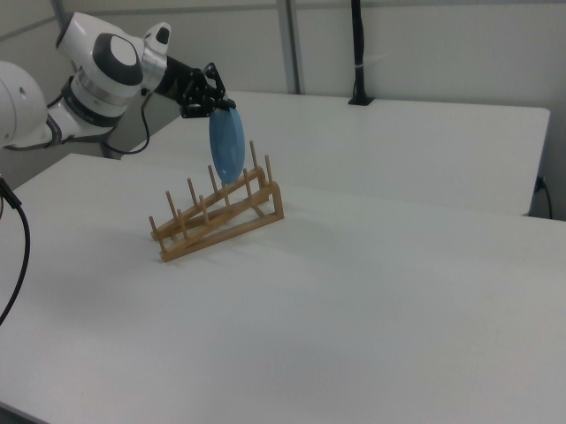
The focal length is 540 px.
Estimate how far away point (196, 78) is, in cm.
105.8
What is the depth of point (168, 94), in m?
1.038
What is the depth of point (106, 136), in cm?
97.1
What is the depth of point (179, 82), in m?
1.028
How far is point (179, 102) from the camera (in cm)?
108.5
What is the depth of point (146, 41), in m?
1.003
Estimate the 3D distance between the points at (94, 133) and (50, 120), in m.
0.088
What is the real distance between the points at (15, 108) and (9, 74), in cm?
4.5
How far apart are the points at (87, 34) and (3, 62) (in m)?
0.231
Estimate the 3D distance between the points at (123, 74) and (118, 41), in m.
0.070
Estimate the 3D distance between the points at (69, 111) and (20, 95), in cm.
23.1
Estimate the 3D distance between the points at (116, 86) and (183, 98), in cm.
21.9
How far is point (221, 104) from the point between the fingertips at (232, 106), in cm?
2.8
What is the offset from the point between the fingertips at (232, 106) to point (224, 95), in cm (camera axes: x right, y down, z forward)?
-1.4, -1.6, -3.0
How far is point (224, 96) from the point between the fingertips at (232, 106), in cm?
3.8
